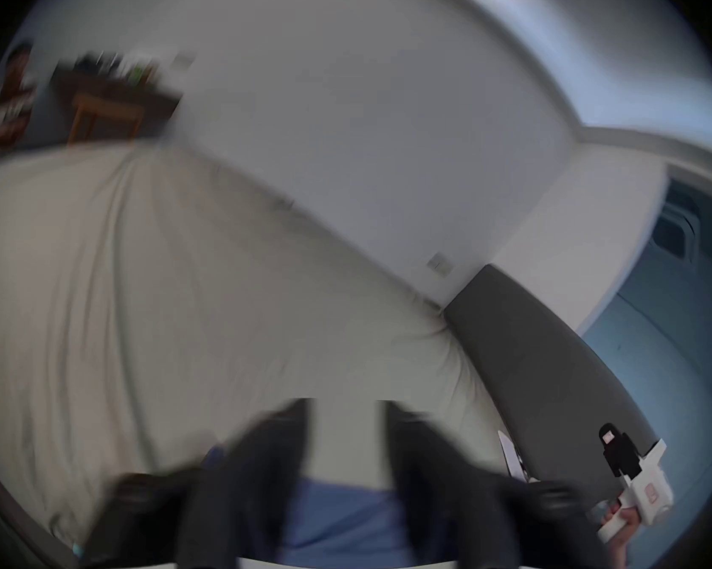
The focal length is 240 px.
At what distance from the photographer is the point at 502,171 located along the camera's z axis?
1.286 m

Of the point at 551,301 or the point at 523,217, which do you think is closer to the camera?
the point at 551,301

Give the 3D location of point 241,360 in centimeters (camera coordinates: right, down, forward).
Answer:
(-17.4, 11.4, 32.9)

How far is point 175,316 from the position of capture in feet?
0.965

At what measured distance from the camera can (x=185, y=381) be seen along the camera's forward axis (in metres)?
0.236

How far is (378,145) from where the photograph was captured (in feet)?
3.973

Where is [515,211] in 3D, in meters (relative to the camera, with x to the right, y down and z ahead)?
(1.106, -0.515, 1.406)

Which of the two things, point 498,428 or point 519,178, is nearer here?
point 498,428

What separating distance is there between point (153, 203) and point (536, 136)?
2.074m

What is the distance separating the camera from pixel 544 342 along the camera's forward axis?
872mm

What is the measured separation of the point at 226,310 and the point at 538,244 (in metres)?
1.679

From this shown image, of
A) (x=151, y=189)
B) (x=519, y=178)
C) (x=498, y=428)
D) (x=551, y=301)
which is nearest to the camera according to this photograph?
(x=151, y=189)

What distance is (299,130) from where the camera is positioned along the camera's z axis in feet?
3.746

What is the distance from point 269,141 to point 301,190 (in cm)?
34.9

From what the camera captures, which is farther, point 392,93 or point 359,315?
point 392,93

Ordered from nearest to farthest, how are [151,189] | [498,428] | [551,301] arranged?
[151,189] < [498,428] < [551,301]

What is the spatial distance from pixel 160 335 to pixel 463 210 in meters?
1.581

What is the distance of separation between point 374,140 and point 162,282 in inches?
49.67

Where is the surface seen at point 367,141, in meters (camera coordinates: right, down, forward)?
(0.069, -0.795, 1.199)

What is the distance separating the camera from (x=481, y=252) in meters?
1.524

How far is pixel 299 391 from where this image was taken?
35.8 cm

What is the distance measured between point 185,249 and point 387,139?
47.22 inches

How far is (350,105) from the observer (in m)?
1.098
